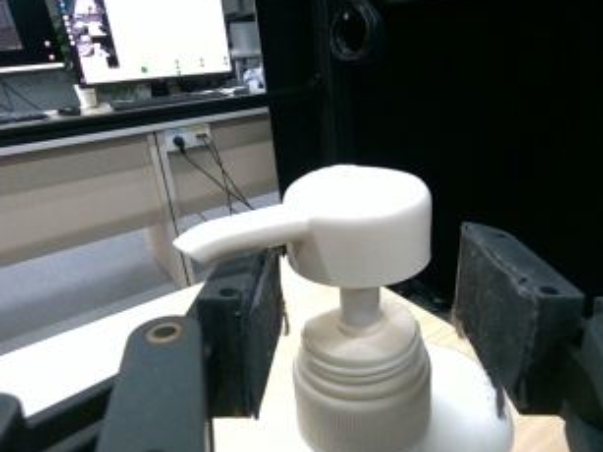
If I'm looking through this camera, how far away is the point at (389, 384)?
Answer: about 0.10 m
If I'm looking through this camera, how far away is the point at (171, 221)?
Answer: about 1.74 m
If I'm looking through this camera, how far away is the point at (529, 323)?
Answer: about 0.07 m
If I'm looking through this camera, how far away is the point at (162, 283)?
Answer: about 1.98 m
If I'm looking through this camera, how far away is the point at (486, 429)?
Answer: about 0.12 m
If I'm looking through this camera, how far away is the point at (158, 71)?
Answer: about 1.83 m
